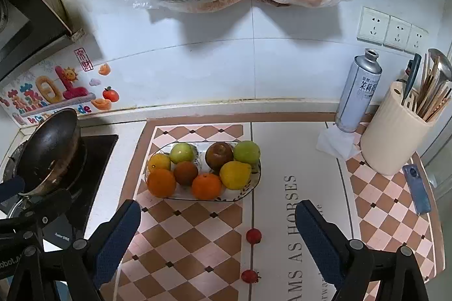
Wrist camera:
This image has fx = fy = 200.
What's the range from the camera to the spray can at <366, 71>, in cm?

Roughly 34 centimetres.

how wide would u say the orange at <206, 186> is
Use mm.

Roughly 61 millimetres.

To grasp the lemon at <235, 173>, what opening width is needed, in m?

Roughly 0.06 metres.

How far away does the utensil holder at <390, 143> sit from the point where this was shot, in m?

Roughly 0.33 metres.

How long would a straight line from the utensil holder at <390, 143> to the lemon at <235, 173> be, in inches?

Roughly 15 inches.

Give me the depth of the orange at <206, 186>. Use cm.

Roughly 40 centimetres.

